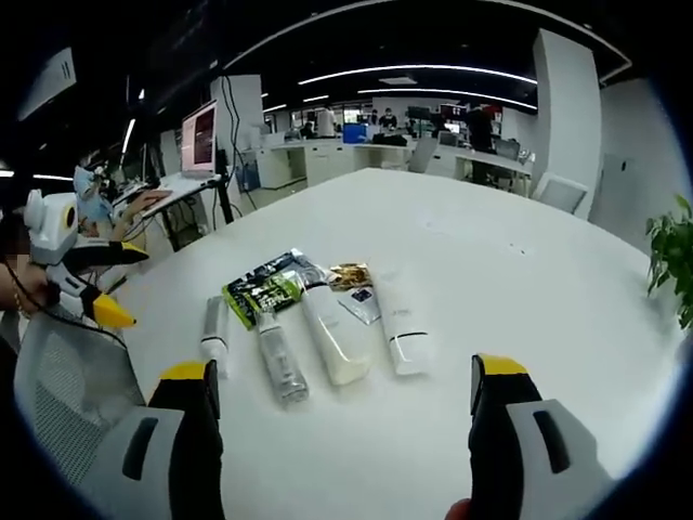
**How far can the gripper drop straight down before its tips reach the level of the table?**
104 millimetres

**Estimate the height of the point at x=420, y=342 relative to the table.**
29 millimetres

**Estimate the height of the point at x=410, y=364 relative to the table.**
23 millimetres

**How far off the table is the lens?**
220 millimetres

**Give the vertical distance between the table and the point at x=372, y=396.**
0 millimetres

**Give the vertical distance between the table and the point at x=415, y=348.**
29 millimetres

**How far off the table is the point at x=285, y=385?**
28 millimetres

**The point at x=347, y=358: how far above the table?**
39 millimetres

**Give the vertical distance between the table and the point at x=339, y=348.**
40 millimetres

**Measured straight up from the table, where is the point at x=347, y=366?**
33 millimetres

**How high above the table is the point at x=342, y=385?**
0 millimetres

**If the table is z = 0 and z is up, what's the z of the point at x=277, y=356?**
31 millimetres

